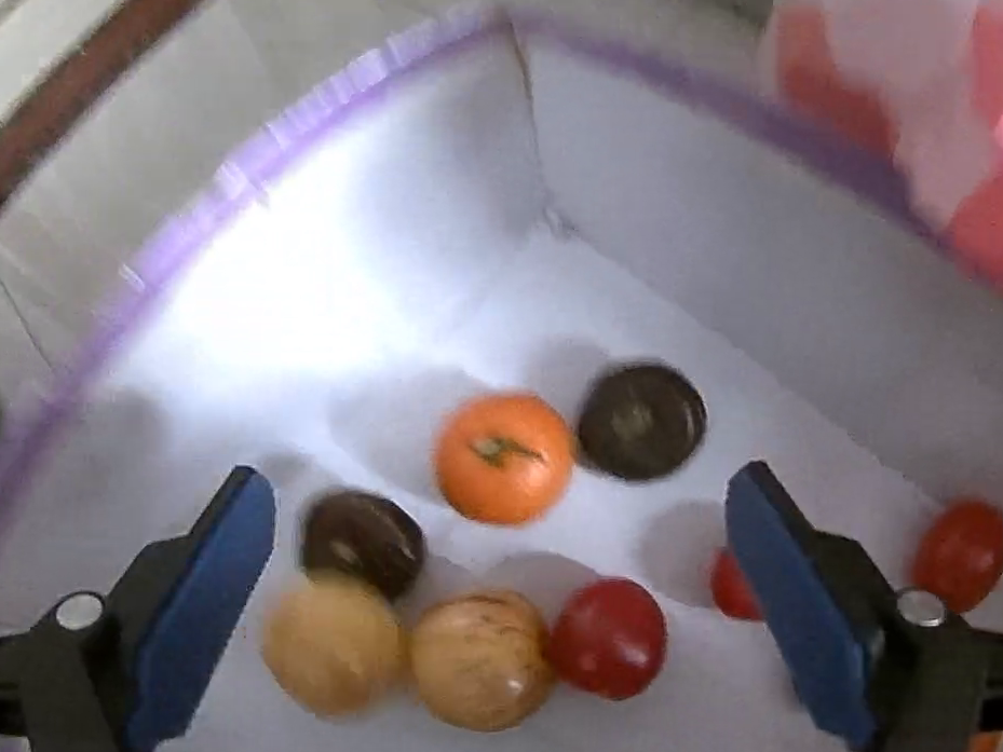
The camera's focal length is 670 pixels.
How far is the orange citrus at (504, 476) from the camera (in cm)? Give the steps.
True span ≈ 4.1 cm
Edge pixels: (504, 392), (504, 525)
Apparent span = 525 − 392 = 133 px
Distance = focal length × true span ÷ apparent span = 670 × 4.1 ÷ 133 = 20.7 cm
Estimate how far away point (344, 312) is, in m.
0.22
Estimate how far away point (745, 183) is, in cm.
16.0
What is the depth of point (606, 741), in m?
0.18
